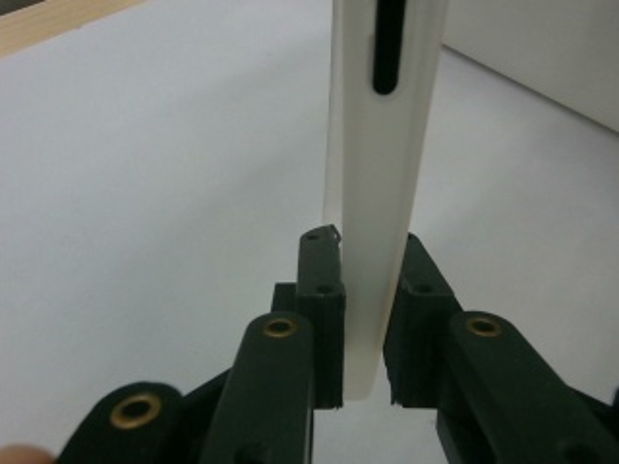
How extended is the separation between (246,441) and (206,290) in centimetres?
15.6

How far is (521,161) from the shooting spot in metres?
0.262

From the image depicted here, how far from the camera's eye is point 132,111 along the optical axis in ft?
0.891

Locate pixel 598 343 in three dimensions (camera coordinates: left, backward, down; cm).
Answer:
(-13.7, -19.4, 5.3)

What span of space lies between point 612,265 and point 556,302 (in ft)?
0.147

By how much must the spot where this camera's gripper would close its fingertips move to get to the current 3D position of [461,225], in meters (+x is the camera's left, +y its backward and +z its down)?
(-0.071, -0.117, -0.011)

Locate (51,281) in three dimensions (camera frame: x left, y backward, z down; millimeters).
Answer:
(121, -200, 23)

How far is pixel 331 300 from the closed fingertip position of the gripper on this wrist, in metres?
0.037

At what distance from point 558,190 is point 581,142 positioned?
0.173 ft

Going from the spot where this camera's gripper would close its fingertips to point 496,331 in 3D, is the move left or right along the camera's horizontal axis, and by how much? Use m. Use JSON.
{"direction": "right", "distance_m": 0.019}

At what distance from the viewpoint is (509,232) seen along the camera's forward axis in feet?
0.751

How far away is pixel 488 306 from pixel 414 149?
0.163 meters

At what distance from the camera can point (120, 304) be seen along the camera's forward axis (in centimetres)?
19.5

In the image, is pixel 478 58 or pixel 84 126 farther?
pixel 478 58

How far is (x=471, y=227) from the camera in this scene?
0.230 metres

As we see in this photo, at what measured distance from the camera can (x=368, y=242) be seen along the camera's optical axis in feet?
0.246

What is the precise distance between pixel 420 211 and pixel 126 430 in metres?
0.204

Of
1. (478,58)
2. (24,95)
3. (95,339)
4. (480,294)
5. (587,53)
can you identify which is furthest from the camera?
(478,58)

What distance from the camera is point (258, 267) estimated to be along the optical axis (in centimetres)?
21.0

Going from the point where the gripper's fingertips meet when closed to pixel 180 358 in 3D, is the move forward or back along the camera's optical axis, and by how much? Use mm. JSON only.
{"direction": "forward", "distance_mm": 68}

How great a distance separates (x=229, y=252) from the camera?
0.702ft

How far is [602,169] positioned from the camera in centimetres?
26.0

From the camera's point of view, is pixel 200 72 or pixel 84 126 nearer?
pixel 84 126

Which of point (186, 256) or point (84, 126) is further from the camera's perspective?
point (84, 126)

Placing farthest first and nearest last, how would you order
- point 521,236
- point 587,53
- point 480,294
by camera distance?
point 587,53 → point 521,236 → point 480,294

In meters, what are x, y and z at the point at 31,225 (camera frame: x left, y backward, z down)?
(0.142, -0.217, -0.003)

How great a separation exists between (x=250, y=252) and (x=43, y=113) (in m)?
0.169
